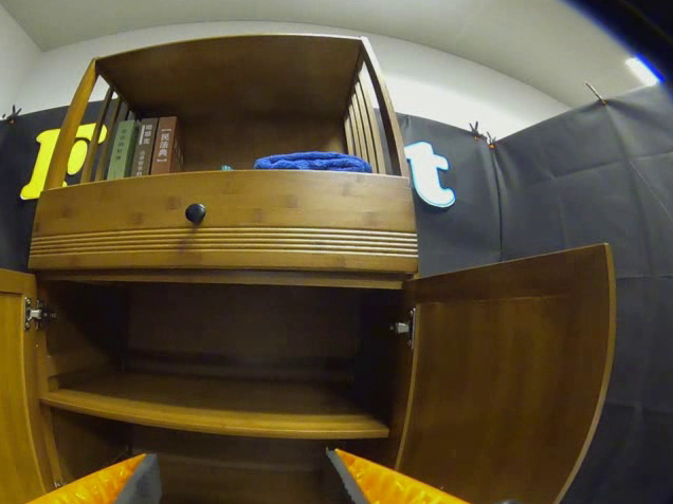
Query: Determine whether pixel (149, 134) is located at a distance greater than 100 centimetres from the camera.
Result: no
Query: From the camera, how far is pixel (2, 216)? Report lengths in cm. A rough figure will do. Number only.
Result: 66
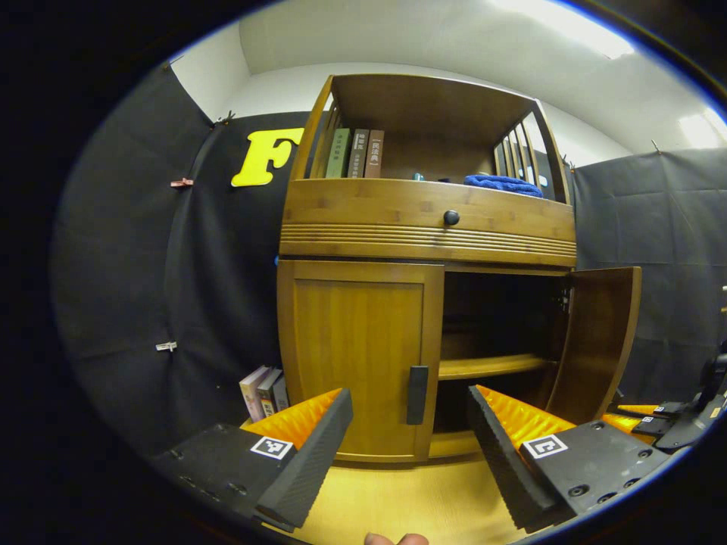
Query: Determine whether pixel (286, 356) is located at a distance greater than 16 centimetres from the camera.
Result: yes
Query: From the camera, how far is pixel (223, 233)? Report lengths in cm. A rough figure will do. Number only.
Result: 83
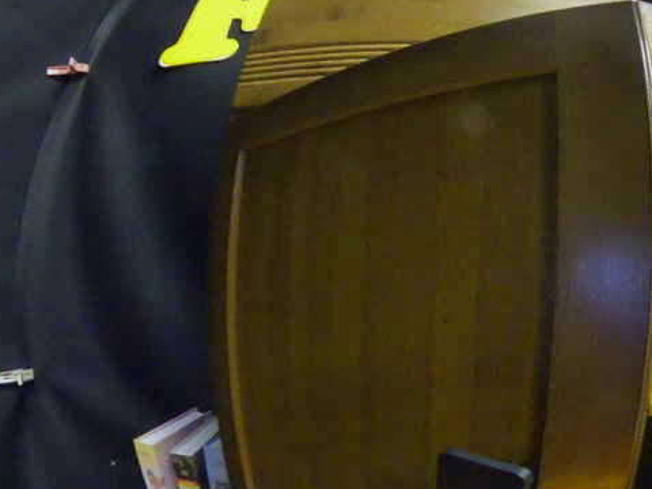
Query: Determine whether pixel (613, 473) is located at a distance greater than 30 centimetres from the camera.
Result: no
Query: From the camera, how far is pixel (106, 152)? Report lengths in cm. A rough figure will do. Number only.
Result: 84
